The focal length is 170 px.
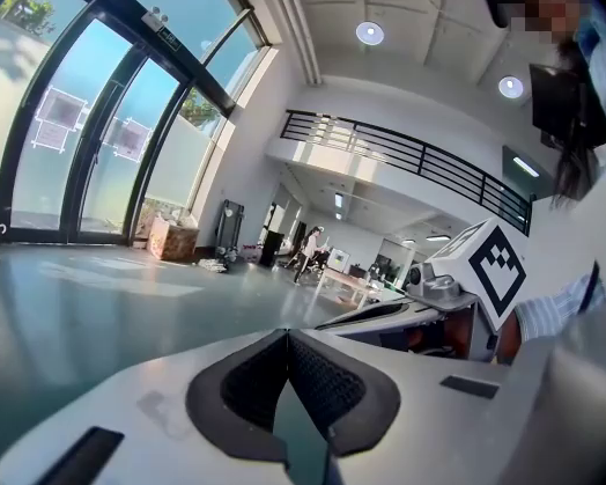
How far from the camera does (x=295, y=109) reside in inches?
145.39

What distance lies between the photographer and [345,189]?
456.4 centimetres

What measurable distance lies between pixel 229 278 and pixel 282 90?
4.06 metres

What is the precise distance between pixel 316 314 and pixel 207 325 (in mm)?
1549

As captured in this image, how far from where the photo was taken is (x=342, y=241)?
6.49m

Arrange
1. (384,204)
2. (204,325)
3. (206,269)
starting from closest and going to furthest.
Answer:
(204,325) < (206,269) < (384,204)

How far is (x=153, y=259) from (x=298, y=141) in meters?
3.48

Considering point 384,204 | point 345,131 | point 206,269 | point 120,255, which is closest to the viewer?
point 120,255

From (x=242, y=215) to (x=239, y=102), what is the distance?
2.20 metres

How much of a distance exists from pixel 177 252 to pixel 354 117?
4345 mm

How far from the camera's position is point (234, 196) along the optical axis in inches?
127.30

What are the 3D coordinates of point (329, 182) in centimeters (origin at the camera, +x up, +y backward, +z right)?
(169.2, -480.9, 74.8)

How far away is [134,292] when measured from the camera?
108.9 cm

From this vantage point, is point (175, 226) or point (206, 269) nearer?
point (175, 226)

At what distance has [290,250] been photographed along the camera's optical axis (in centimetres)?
652.4

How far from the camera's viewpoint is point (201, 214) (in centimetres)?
260.3

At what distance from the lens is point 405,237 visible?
6.27 meters

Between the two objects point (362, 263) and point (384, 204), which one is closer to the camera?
point (384, 204)

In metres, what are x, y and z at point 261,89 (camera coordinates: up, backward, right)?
(2.900, -2.636, -0.705)

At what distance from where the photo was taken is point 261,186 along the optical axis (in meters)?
4.09

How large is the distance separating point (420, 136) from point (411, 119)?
1.423 feet

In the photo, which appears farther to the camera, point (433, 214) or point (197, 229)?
point (433, 214)

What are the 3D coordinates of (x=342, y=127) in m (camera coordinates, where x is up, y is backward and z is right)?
(2.502, -3.447, 0.915)
